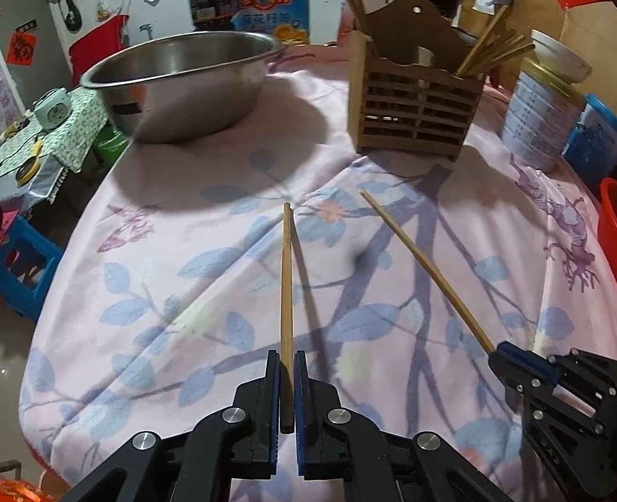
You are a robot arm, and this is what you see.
the spot at (517, 388) depth estimate: 14 cm.
straight-line distance the spot at (117, 175) to the steel bowl seen at (182, 84): 14 cm.
range to the wooden utensil holder seen at (417, 108): 28 cm.
depth separation the spot at (398, 371) to the steel bowl seen at (182, 84): 6 cm.
direct distance the spot at (285, 447)–the wooden utensil holder seen at (417, 108): 33 cm.
range to the spot at (285, 447): 14 cm.
